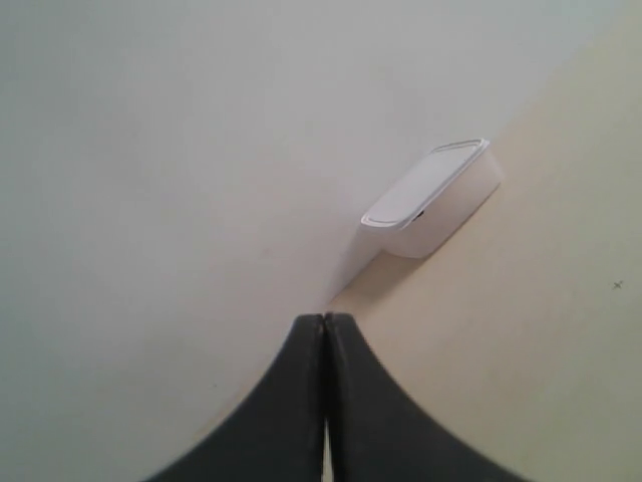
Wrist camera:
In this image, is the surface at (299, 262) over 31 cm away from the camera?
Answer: yep
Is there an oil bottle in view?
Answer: nope
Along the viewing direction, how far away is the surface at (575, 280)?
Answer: 43.1 cm
